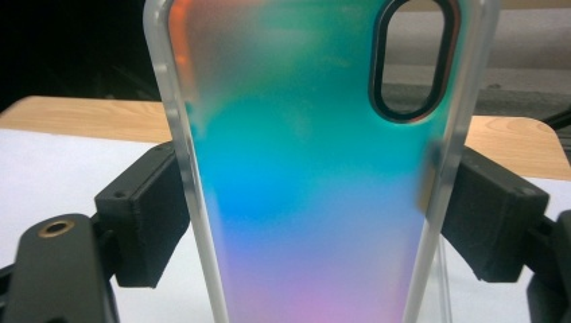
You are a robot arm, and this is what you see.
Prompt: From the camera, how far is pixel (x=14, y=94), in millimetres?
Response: It's about 1158 millimetres away.

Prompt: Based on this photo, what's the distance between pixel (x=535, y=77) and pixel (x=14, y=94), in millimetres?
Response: 2284 millimetres or so.

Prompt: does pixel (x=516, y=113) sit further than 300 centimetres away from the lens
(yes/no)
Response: no

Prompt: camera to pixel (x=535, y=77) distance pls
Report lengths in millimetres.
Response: 1383 millimetres, roughly.

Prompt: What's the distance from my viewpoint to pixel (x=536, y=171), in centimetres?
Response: Its depth is about 28 centimetres.

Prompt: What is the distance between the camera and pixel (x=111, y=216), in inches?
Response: Pixel (x=111, y=216) sits about 3 inches away.

